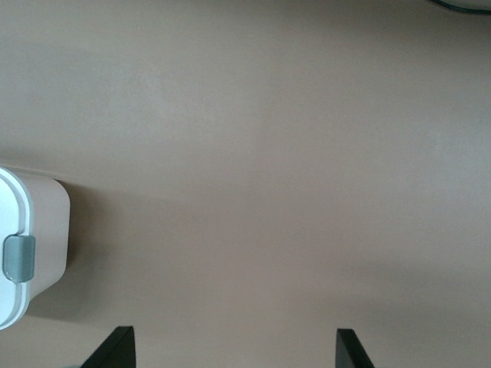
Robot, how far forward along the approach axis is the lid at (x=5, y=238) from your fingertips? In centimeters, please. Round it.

The lid at (x=5, y=238): 30 centimeters.

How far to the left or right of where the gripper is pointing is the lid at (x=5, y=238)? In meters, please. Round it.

0.33 meters left, more or less.

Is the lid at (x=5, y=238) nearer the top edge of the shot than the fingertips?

Yes.

